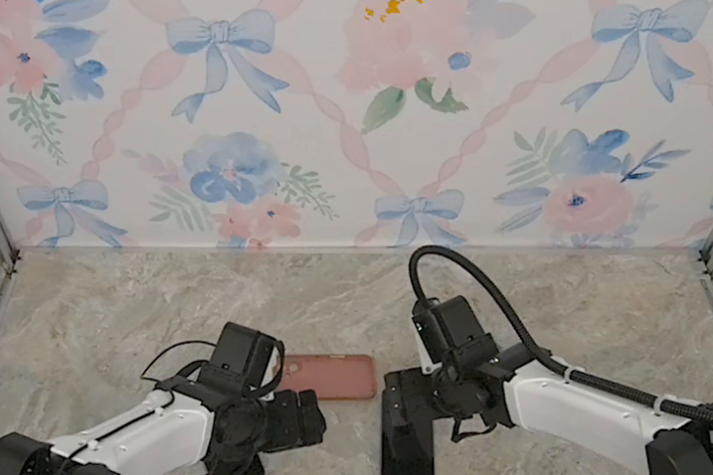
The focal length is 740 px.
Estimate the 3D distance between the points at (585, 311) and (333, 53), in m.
0.55
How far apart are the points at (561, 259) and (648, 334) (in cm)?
19.0
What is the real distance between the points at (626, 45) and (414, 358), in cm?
51.5
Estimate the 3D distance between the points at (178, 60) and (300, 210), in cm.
30.8
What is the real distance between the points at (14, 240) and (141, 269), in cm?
23.1
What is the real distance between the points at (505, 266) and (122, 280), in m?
0.63
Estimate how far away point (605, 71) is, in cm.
102.4
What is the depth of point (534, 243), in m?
1.26
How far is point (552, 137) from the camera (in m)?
1.11
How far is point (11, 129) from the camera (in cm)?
108.1
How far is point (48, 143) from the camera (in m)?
1.11
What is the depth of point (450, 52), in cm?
100.6
